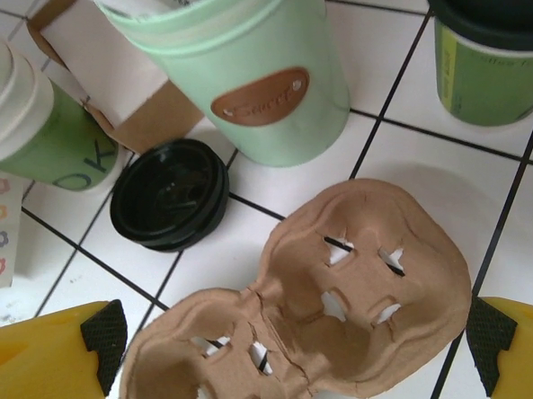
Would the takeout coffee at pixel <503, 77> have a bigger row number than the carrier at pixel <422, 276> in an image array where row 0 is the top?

No.

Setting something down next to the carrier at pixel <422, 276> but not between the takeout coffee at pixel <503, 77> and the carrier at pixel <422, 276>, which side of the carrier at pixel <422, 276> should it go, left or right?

Left.

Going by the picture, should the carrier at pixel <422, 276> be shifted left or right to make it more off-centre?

Right.

